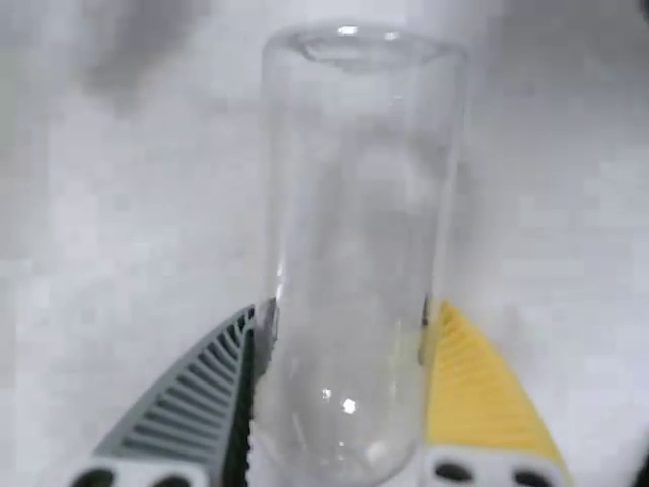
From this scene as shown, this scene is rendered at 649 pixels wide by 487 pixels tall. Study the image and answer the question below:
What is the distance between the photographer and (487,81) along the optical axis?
0.423ft

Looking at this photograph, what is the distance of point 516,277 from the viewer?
0.432 feet

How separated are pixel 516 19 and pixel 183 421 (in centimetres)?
13.3

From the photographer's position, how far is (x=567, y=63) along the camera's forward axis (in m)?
0.125

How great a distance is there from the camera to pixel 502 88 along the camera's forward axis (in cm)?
12.8

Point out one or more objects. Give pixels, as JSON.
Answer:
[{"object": "clear plastic bottle", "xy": [357, 203]}]

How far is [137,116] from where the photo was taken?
5.64 inches

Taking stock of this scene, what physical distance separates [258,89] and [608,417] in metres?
0.140

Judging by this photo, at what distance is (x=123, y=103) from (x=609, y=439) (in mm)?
176

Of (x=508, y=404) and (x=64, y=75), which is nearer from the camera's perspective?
(x=508, y=404)

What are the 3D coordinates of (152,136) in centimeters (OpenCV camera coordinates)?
(-5.4, -3.4, 14.3)

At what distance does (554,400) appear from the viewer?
132 mm

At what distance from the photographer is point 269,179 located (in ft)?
0.473

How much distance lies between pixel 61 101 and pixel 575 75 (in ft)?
0.505

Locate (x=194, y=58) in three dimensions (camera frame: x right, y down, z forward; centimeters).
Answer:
(-4.0, -5.6, 13.8)

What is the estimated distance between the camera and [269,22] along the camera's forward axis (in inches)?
5.32
